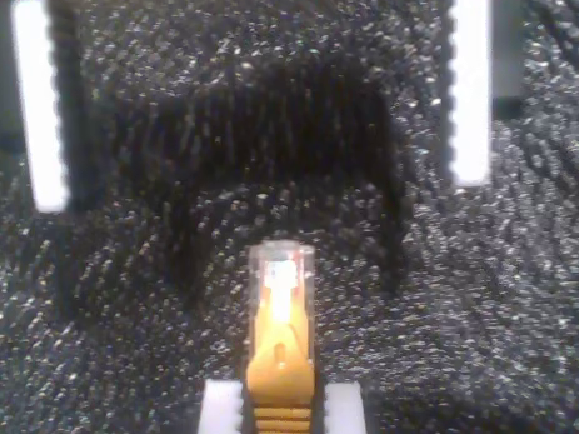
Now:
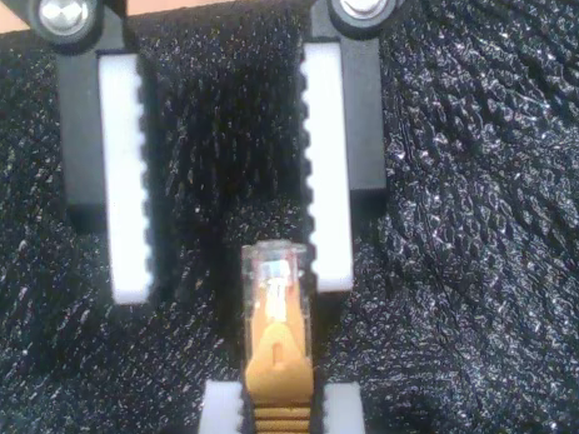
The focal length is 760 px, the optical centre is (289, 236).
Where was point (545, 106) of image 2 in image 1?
[556, 52]
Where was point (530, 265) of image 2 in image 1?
[542, 207]
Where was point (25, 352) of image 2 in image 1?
[49, 301]
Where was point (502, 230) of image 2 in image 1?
[512, 174]
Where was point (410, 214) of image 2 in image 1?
[422, 161]
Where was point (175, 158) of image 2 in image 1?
[190, 112]
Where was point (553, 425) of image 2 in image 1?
[565, 361]
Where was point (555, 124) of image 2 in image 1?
[565, 69]
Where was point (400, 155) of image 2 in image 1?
[412, 104]
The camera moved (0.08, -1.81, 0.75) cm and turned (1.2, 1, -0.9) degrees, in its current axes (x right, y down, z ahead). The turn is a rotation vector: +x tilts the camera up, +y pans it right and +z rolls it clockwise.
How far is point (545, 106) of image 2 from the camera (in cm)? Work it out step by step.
In image 1: (556, 52)
Lens distortion: small
Without the rotation = (556, 52) rotated by (-1.2, -1, 0.9) degrees = (543, 74)
Parallax in y = 74 - 106 = -32 px
Pixels from centre = 74 - 236 = -162 px
Depth = (focal length × move down - pixels from centre × move ahead) / parallax = (760 × (-1.81) - (-162) × 0.75) / (-32) = (-1375.6 - (-121.5)) / (-32) = -1254.1 / (-32) = 39.2 cm
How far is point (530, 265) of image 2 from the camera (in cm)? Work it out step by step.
In image 1: (542, 207)
Lens distortion: small
Without the rotation = (542, 207) rotated by (-1.2, -1, 0.9) degrees = (528, 227)
Parallax in y = 227 - 265 = -38 px
Pixels from centre = 227 - 236 = -9 px
Depth = (focal length × move down - pixels from centre × move ahead) / parallax = (760 × (-1.81) - (-9) × 0.75) / (-38) = (-1375.6 - (-6.75)) / (-38) = -1368.85 / (-38) = 36.0 cm
